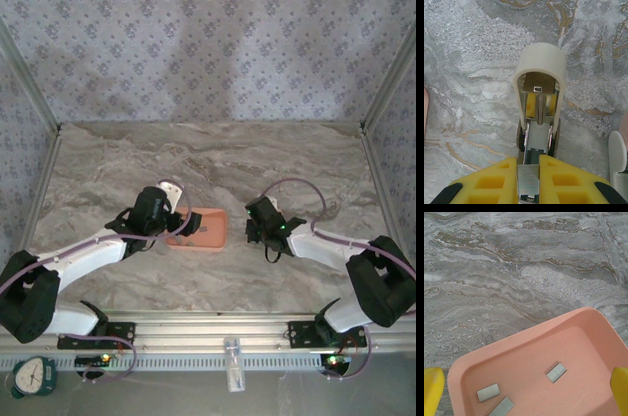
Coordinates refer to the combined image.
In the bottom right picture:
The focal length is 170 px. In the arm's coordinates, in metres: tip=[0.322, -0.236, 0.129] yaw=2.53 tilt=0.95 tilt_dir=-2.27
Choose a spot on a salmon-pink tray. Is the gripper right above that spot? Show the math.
Salmon-pink tray: at (514, 343)
Where the gripper would land: (515, 391)
Gap right in the image: about -0.004 m
Gap up in the image: about 0.049 m
Image right, in the arm's axes = (cos(yaw), sin(yaw)) = (cos(2.53), sin(2.53)) = (-0.819, 0.574)
Image up, in the arm's axes = (-sin(yaw), cos(yaw)) = (-0.574, -0.819)
Move = gap right * image right + gap up * image up = -0.004 * (-0.819, 0.574) + 0.049 * (-0.574, -0.819) = (-0.025, -0.042) m
Goal = tip + move = (0.322, -0.236) + (-0.025, -0.042) = (0.297, -0.278) m
Distance to move = sqrt((-0.025)^2 + (-0.042)^2) = 0.049 m
Lined up (within 0.02 m)? 0.049 >= 0.02, so no
